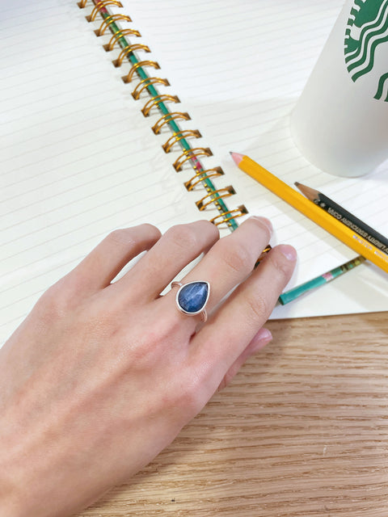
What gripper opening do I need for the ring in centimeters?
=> 1.9
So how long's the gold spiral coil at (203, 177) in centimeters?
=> 2.0
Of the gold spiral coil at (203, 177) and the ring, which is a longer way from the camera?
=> gold spiral coil
